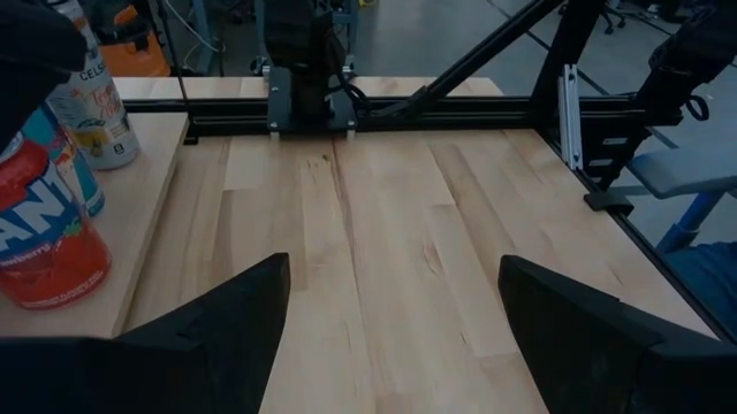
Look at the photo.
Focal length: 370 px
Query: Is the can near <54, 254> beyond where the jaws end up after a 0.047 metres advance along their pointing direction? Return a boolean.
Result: true
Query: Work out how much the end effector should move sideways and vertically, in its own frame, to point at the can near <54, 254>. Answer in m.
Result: 0.213 metres left; 0.052 metres down.
